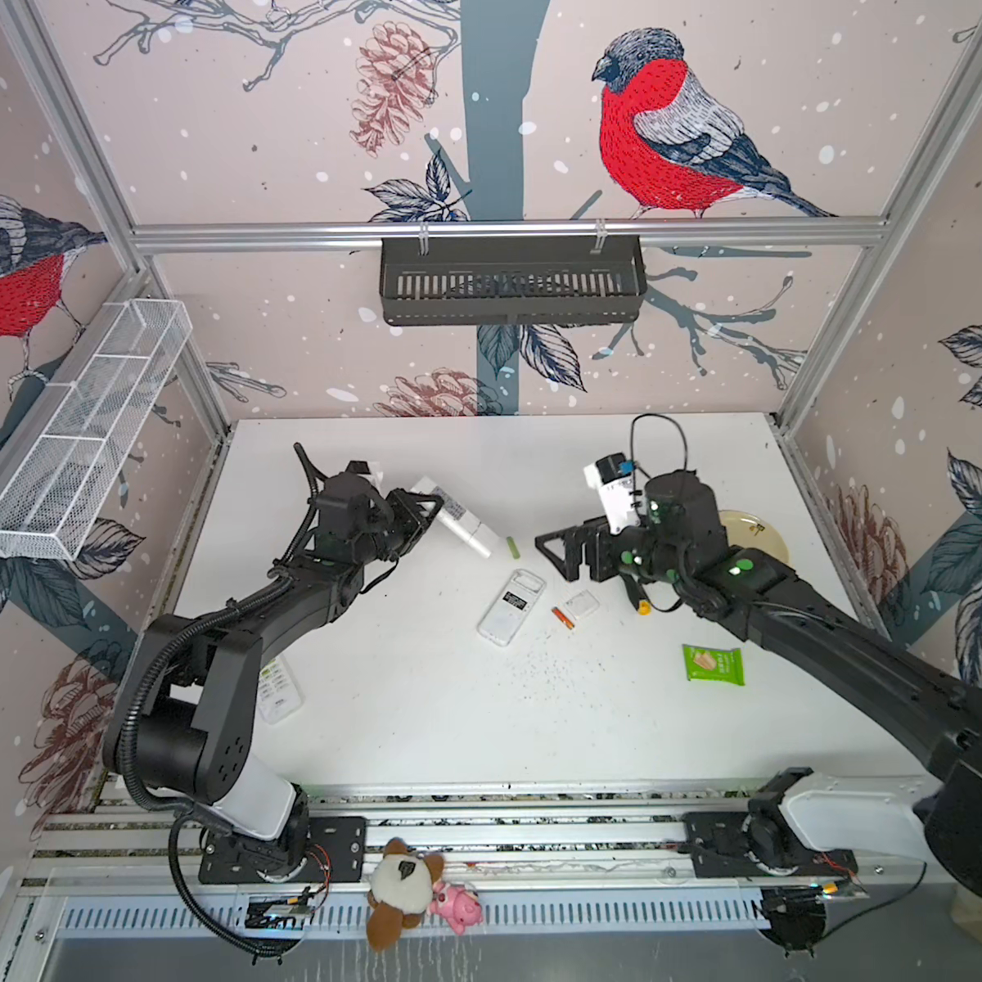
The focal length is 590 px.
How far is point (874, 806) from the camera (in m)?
0.527
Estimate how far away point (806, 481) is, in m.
1.190
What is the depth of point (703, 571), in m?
0.617
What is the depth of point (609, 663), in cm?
90.3
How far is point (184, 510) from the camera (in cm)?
115.0
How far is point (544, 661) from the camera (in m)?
0.905
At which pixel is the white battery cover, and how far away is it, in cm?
(583, 603), 98.1 cm
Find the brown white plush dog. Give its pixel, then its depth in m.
(403, 881), 0.691 m
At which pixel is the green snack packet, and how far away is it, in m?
(701, 664), 0.889 m
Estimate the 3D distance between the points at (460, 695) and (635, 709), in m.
0.255
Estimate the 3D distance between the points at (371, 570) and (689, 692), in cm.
50.5
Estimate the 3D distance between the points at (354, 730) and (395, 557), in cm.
25.9
